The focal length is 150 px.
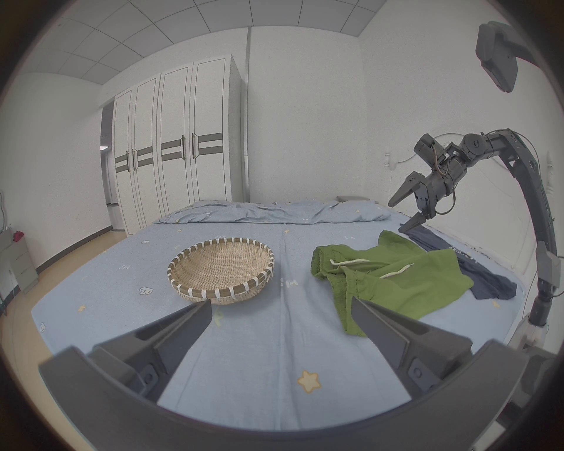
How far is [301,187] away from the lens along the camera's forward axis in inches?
73.98

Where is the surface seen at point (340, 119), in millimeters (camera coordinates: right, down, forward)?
(736, -1350, 1607)

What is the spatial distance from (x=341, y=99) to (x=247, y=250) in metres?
2.15

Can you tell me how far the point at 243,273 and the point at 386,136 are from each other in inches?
71.21

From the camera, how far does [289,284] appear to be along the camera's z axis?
15.33 inches

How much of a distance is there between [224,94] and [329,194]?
162.0 centimetres

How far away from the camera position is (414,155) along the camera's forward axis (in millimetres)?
919

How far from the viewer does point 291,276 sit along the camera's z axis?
16.66 inches

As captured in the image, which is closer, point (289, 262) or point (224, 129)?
point (289, 262)

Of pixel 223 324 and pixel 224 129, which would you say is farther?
pixel 224 129

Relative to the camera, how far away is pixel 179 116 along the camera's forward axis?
1076 mm

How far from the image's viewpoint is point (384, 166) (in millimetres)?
1344

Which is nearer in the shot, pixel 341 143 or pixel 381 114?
pixel 381 114

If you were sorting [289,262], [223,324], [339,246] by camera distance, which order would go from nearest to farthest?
1. [223,324]
2. [339,246]
3. [289,262]

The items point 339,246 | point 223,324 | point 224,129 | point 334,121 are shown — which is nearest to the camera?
point 223,324

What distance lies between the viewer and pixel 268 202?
6.311ft

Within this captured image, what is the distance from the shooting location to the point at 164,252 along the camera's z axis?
53.0 centimetres

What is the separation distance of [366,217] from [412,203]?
547 millimetres

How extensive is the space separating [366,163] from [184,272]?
2202mm

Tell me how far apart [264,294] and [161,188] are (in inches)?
63.82

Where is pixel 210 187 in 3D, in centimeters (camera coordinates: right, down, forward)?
(-67.6, -36.4, 133.0)

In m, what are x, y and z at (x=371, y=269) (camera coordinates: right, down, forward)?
(0.245, 0.120, 0.373)

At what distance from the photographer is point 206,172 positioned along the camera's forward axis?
127.9cm
